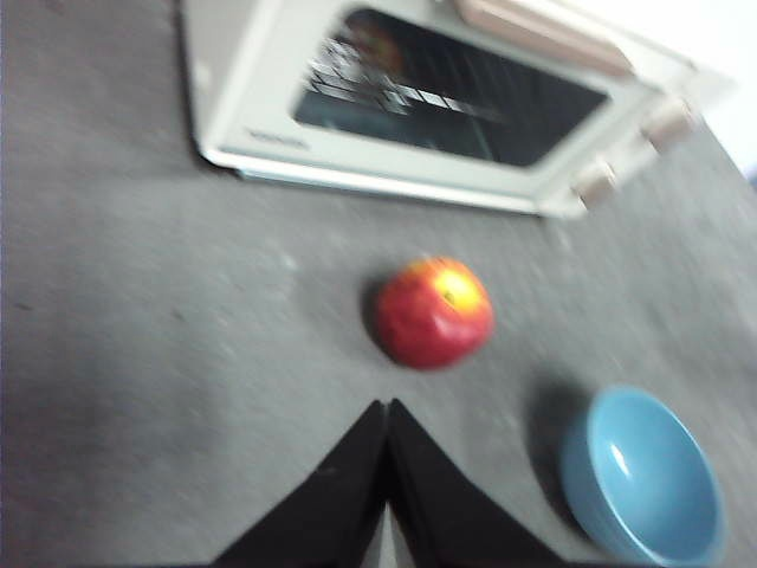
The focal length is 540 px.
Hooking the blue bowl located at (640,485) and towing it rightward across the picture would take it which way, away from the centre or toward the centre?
away from the centre
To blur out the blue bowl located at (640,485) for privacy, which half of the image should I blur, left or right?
right
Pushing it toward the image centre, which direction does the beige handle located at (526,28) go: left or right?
left
